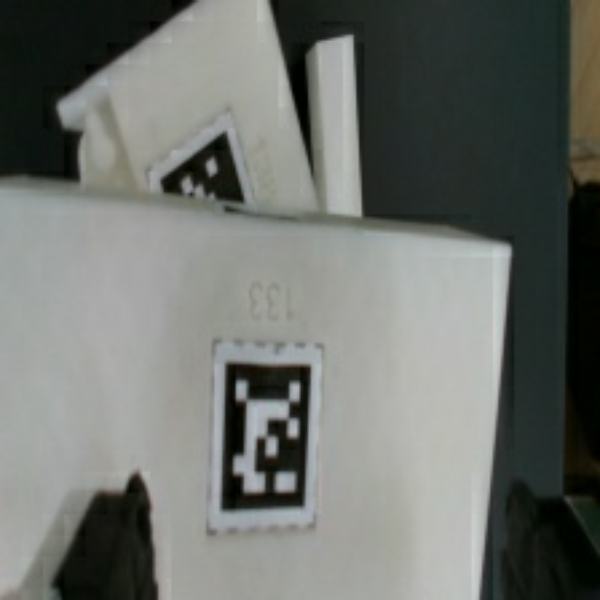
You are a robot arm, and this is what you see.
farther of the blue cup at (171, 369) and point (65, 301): Blue cup not visible
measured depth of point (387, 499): 10.5 cm
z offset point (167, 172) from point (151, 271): 2.8 cm
